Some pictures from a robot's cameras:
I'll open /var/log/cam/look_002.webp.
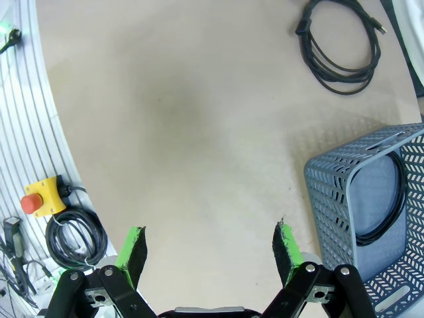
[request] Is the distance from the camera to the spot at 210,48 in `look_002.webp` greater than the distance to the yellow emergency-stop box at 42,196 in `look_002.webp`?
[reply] no
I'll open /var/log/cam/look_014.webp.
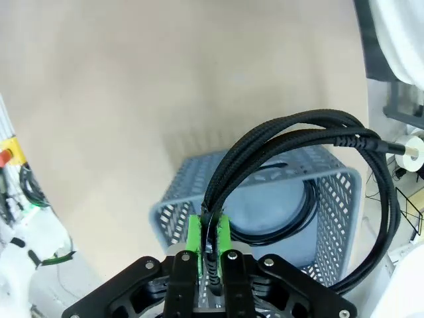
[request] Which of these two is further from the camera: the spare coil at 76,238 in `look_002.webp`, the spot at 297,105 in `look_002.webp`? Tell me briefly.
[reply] the spare coil at 76,238 in `look_002.webp`
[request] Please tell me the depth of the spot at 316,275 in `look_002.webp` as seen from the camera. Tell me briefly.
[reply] Around 8.6 cm.
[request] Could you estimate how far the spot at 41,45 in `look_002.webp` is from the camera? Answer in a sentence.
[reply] The camera is 28.0 cm from the spot at 41,45 in `look_002.webp`.
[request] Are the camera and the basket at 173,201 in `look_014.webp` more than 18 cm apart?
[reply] yes
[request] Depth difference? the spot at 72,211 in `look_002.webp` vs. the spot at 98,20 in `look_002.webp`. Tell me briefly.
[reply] Something like 15.8 cm.
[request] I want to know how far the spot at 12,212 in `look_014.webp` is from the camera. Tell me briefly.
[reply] Looks like 59.2 cm.
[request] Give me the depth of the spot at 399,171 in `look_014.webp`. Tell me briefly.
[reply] Approximately 125.4 cm.
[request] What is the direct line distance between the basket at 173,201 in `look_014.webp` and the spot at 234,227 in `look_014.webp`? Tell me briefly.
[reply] Around 19.6 cm.
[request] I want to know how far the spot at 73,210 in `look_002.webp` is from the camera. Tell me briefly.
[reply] Somewhere near 44.1 cm.
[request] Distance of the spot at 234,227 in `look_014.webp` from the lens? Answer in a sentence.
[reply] It's about 39.5 cm away.
